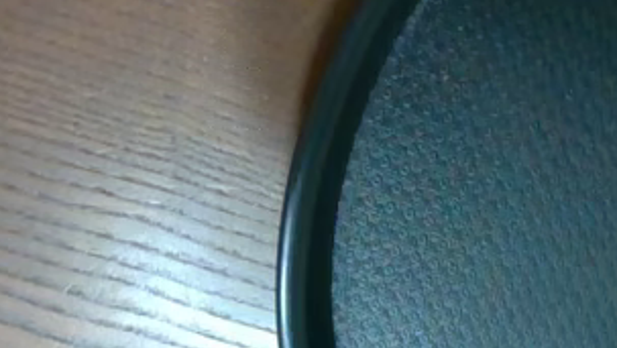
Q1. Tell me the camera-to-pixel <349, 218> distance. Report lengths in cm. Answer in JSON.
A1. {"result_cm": 20.8}

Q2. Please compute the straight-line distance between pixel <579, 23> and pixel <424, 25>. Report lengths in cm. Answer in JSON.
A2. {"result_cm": 4.7}

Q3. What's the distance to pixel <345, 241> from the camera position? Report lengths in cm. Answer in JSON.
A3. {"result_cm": 20.9}

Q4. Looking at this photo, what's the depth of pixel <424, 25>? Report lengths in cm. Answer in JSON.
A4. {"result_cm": 19.7}

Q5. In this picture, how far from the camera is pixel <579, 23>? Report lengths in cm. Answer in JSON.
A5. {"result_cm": 19.6}

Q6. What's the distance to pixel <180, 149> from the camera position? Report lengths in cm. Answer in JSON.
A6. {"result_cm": 20.9}

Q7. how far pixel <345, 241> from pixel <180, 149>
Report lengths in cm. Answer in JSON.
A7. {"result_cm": 5.7}

